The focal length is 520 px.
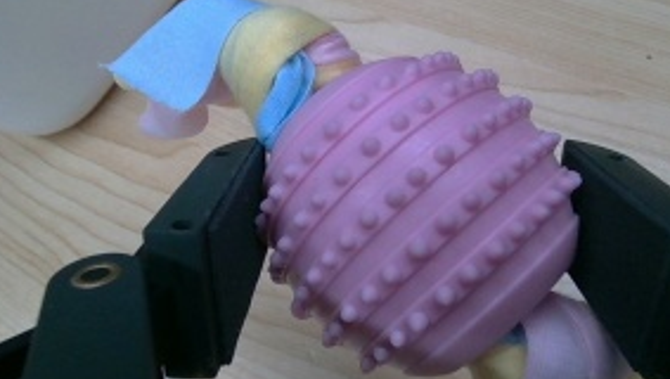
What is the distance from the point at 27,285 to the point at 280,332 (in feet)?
0.39

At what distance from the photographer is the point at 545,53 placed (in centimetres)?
22.6

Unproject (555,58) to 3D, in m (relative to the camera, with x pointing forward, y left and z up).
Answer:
(0.224, -0.100, 0.060)

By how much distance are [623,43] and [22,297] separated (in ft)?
0.94

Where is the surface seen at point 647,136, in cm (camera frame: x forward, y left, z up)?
(20.2, -12.9, 2.2)

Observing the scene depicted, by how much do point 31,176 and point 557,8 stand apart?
0.27m

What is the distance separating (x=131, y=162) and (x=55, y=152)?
43mm

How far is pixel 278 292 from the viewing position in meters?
0.21

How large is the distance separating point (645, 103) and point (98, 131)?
253 mm

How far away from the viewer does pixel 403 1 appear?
0.832 ft

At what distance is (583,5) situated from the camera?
23.1 centimetres

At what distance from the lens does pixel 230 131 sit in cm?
24.3

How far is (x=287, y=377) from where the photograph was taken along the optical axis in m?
0.20

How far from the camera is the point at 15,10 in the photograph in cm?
19.6

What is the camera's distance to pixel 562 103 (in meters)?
0.21

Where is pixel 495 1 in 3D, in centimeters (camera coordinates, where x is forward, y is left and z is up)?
(24.2, -7.9, 9.2)

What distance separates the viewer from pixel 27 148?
0.27m
